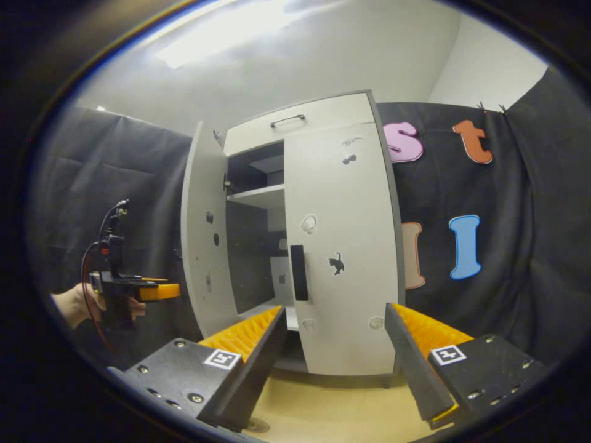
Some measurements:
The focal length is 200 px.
Prompt: distance camera the tall two-door cabinet @ (307, 246)
Give it in millimetres. A rough figure will do. Number only.
Response: 477

Prompt: please estimate depth for pixel (333, 273)
Give it in millimetres. A rough figure will do. Number only.
Response: 446

Prompt: How far is the light horizontal shelf @ (257, 195) from where the picture was taken in millimetres? A rough figure will do. Number only.
Response: 641

Prompt: Check whether the distance from the camera to the flat black bar handle @ (298, 272) is below 900 mm. (yes/no)
Response: Yes.

Prompt: More than 300 mm between the camera and pixel (422, 276)? (yes/no)
Response: Yes.

